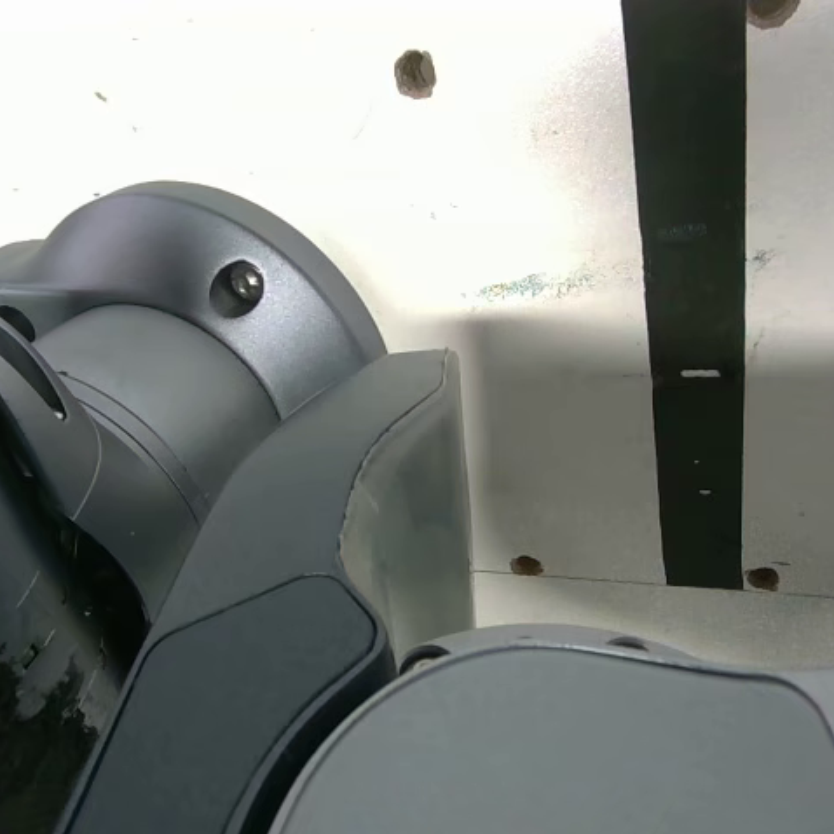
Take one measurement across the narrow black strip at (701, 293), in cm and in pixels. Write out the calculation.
True span ≈ 1.9 cm
Edge pixels: (646, 293), (744, 293)
Span in pixels = 744 - 646 = 98 px
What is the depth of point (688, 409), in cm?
15.8
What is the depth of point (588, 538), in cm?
19.0
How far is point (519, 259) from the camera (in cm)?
14.9
